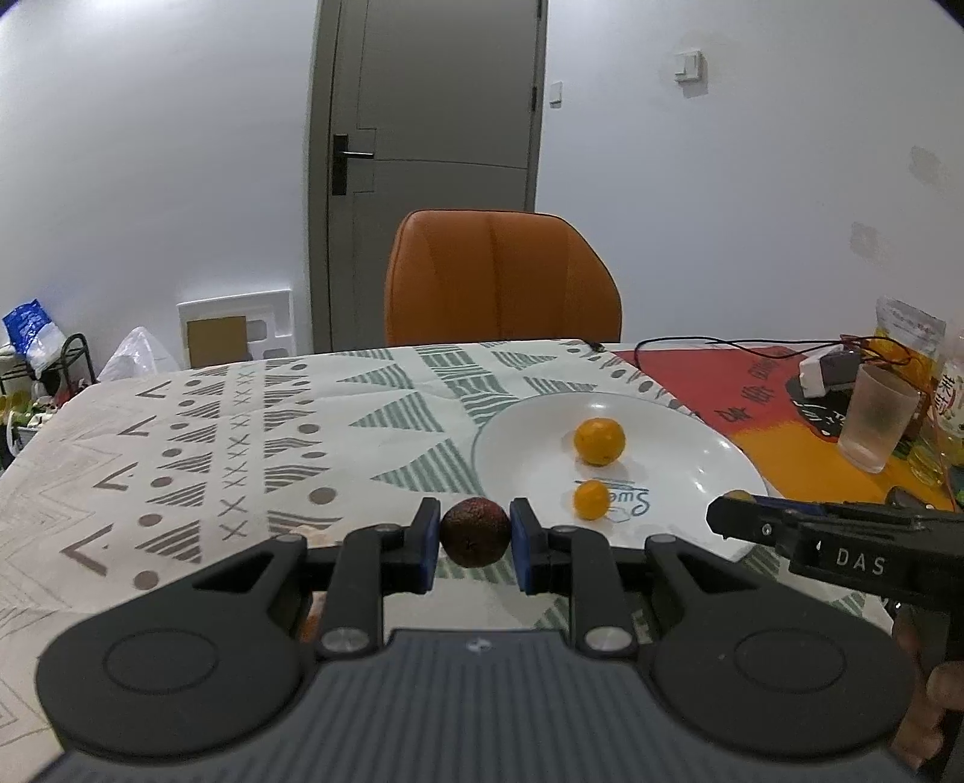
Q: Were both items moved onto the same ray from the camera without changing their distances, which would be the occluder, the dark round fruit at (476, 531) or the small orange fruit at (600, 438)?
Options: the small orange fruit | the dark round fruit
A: the dark round fruit
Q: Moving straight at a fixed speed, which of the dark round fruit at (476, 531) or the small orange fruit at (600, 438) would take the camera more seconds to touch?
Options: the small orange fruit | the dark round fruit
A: the small orange fruit
